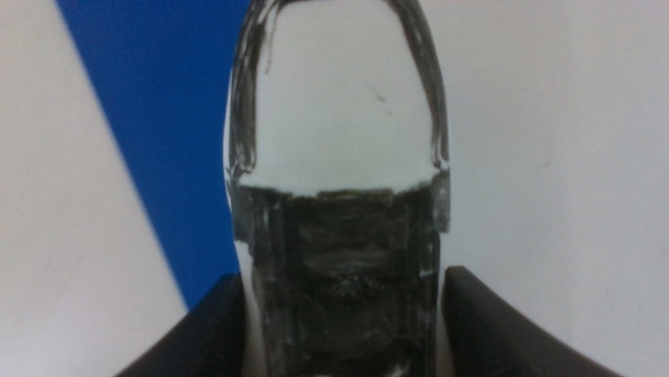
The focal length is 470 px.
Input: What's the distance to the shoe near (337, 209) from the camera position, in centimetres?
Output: Maybe 9.2 centimetres.
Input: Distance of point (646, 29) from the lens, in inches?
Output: Close to 7.9 inches.
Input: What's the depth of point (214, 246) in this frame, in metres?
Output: Depth: 0.203 metres.
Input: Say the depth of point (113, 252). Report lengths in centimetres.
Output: About 19.5 centimetres from the camera.
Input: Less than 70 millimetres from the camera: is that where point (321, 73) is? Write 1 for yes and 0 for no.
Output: 0
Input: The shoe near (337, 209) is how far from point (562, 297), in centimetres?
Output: Best guess: 21.0 centimetres.
